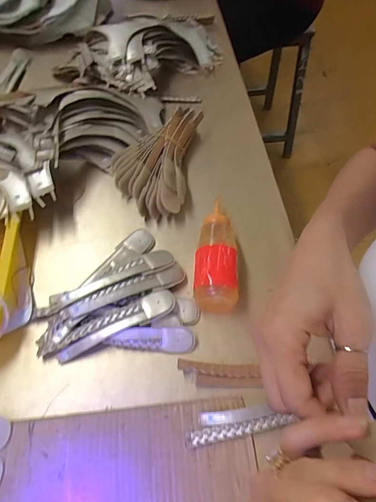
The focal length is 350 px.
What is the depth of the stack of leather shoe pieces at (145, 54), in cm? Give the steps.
Opposite edges: (96, 71), (208, 33)
Physical size ≈ 20.1 cm
Apparent size = sqrt((208 - 96)^2 + (71 - 33)^2) = 118 px
Distance from the camera = focal length * physical size / apparent size = 350 * 20.1 / 118 = 59.6 cm
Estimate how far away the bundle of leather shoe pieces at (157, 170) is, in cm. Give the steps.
Opposite edges: (179, 107), (154, 219)
Physical size ≈ 16.4 cm
Apparent size = sqrt((179 - 154)^2 + (219 - 107)^2) = 115 px
Distance from the camera = focal length * physical size / apparent size = 350 * 16.4 / 115 = 49.9 cm
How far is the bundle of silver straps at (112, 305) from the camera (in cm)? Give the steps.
Opposite edges: (35, 314), (200, 314)
Physical size ≈ 19.3 cm
Apparent size = 200 - 35 = 165 px
Distance from the camera = focal length * physical size / apparent size = 350 * 19.3 / 165 = 40.9 cm
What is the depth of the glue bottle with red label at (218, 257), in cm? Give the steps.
Opposite edges: (217, 202), (217, 313)
Physical size ≈ 13.3 cm
Apparent size = 313 - 202 = 111 px
Distance from the camera = focal length * physical size / apparent size = 350 * 13.3 / 111 = 41.9 cm
